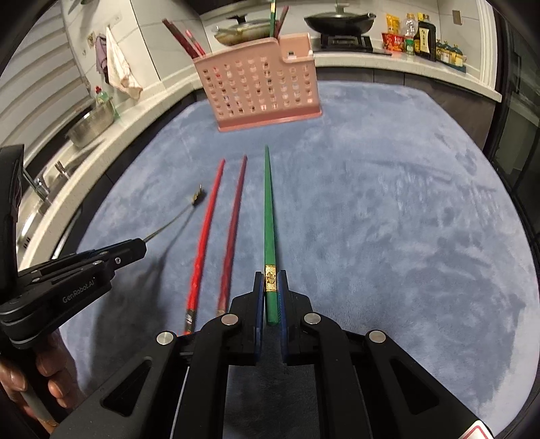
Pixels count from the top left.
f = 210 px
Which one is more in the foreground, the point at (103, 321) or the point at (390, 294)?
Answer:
The point at (390, 294).
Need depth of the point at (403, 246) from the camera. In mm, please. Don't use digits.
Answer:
One hundred fifty-four millimetres.
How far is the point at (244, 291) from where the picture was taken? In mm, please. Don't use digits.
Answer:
One hundred sixty-three millimetres.
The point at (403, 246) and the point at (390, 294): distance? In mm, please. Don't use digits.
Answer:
Forty-seven millimetres.
